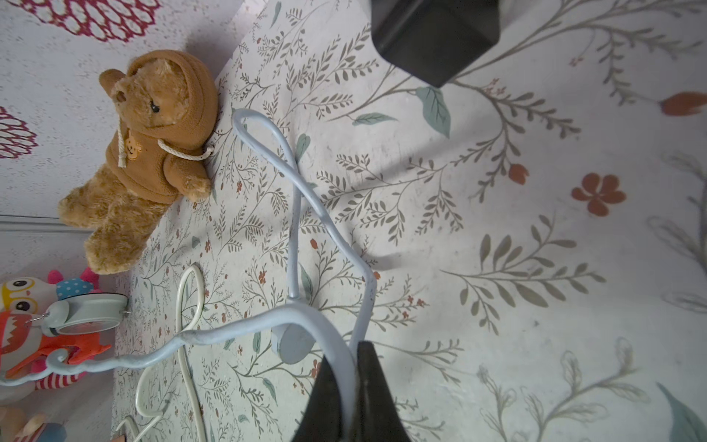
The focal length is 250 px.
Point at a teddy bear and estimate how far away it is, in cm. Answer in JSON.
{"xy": [165, 95], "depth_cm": 30.1}
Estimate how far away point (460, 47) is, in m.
0.108
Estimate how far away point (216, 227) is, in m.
0.343
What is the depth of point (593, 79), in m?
0.113
